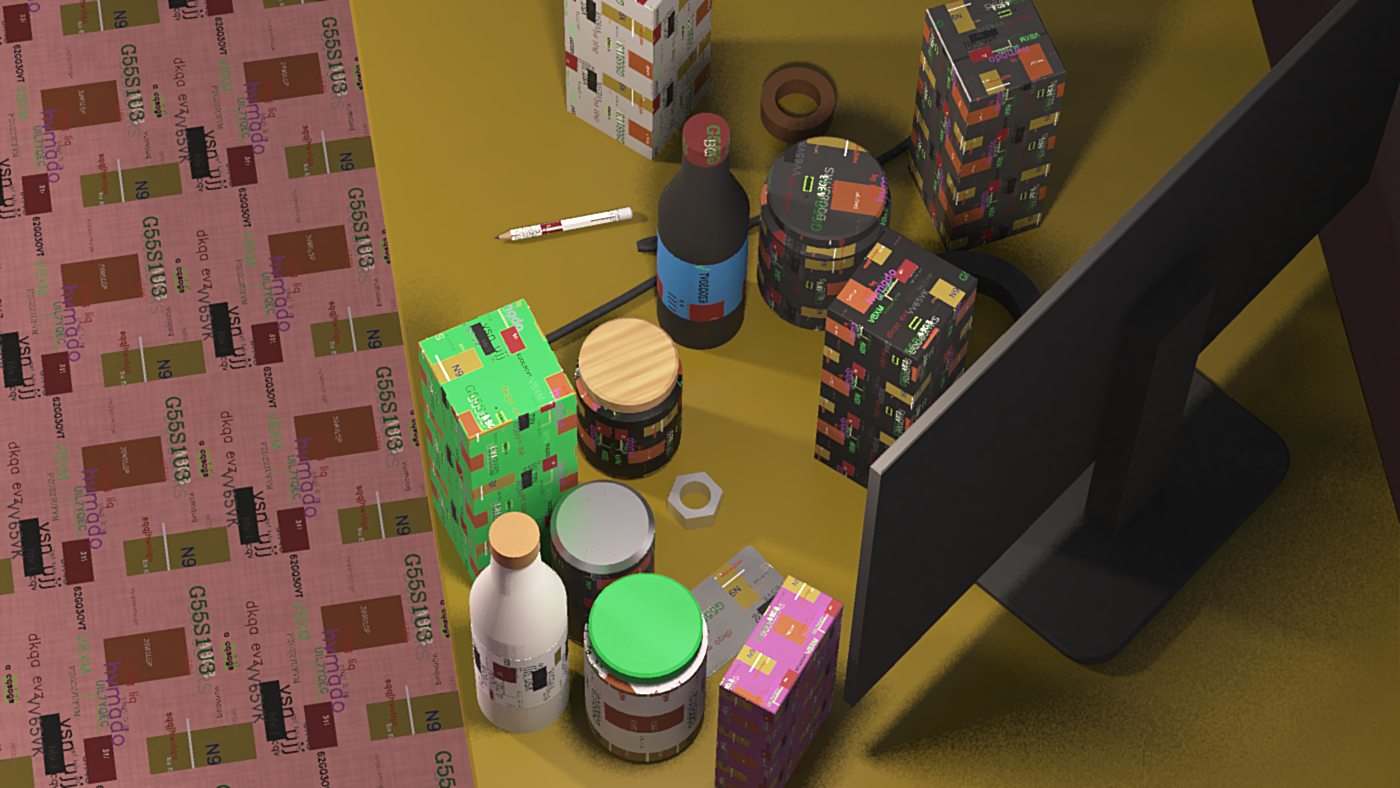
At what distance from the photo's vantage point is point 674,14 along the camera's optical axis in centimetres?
267.9

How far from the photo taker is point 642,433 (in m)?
2.627

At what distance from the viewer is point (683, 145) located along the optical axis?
8.368 feet

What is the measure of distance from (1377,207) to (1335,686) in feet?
1.520

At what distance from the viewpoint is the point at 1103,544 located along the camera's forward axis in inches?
104.73

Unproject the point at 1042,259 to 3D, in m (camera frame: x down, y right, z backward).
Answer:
(-0.092, 0.235, -2.772)

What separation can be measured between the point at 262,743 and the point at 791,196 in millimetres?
1139

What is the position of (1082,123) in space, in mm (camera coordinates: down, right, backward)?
(-189, 268, -2824)

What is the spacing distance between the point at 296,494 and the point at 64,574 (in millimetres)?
223

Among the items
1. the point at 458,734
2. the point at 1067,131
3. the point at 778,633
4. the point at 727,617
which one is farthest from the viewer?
the point at 458,734

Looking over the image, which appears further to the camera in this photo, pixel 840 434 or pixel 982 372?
pixel 840 434

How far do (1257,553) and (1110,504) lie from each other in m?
0.116

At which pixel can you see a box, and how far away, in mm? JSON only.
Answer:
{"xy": [497, 428], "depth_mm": 2455}

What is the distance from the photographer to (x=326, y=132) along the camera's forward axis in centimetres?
389.7

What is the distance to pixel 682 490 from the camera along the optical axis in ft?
8.767

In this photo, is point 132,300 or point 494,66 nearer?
point 494,66

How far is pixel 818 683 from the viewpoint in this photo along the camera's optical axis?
99.33 inches

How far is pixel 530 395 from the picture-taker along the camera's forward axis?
2463mm
